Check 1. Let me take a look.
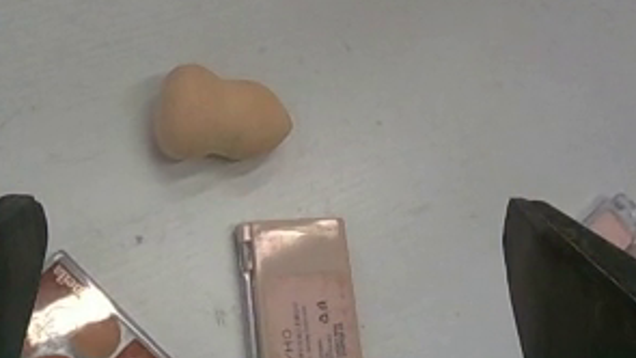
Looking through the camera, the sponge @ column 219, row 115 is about 0.335 metres away.
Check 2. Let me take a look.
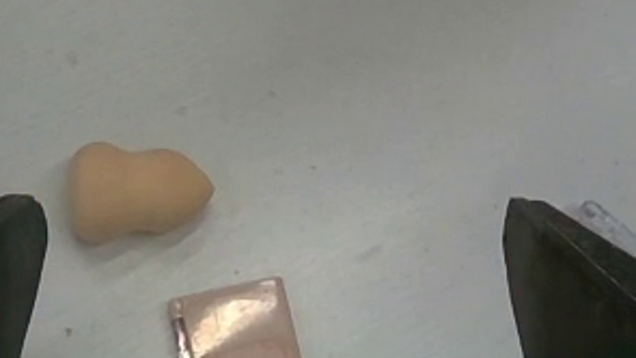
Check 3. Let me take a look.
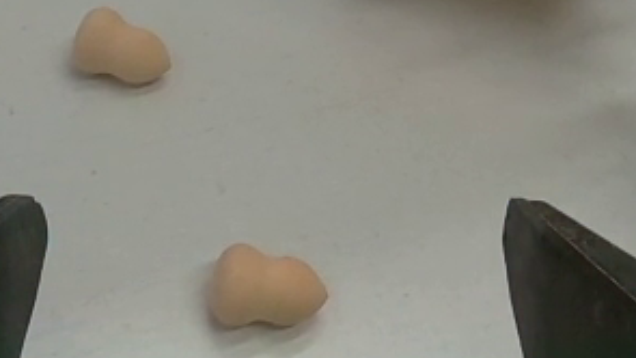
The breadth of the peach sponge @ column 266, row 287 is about 0.035 metres.
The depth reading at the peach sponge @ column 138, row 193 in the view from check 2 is 0.320 metres.
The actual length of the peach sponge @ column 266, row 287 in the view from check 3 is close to 0.058 metres.
